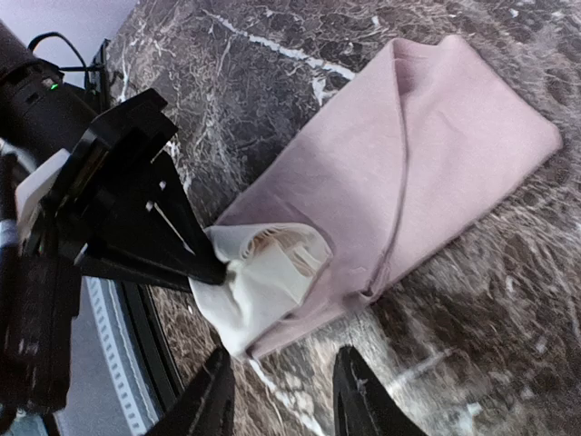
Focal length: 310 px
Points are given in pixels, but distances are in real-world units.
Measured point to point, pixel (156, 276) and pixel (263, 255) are 5.7 cm apart.
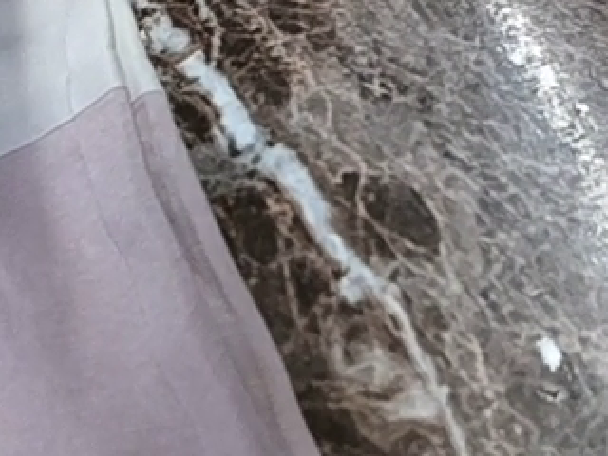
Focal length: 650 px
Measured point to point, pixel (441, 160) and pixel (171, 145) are 4.8 cm apart.
